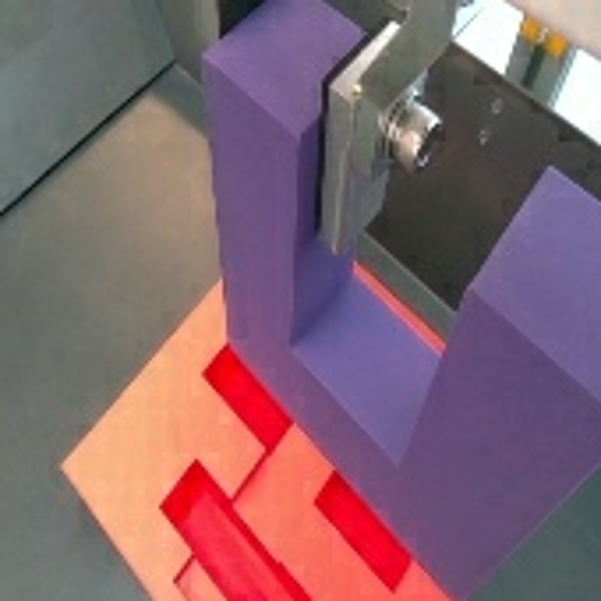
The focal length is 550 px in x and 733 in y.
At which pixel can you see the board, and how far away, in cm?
[143,426], 36.9 cm

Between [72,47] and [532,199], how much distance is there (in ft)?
1.72

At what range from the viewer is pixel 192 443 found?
1.203 feet

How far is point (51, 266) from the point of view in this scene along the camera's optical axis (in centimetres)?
47.8

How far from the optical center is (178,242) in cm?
49.7

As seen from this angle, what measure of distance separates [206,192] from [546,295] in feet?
1.46

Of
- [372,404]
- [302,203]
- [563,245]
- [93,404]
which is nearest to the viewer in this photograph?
[563,245]

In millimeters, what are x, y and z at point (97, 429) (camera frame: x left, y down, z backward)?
(137, 65, -366)

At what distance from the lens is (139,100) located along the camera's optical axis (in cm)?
56.6

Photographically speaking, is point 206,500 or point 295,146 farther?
point 206,500

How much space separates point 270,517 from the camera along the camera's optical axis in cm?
35.9

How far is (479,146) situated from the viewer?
41.5 cm

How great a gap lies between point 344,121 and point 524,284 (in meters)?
0.04

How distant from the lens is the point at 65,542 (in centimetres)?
38.6

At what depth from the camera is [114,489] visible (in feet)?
1.15

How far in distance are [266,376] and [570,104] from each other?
22.33 inches

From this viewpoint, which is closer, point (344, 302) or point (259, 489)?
point (344, 302)

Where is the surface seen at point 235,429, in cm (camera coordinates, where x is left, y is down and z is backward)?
(4.4, 6.5, -37.2)
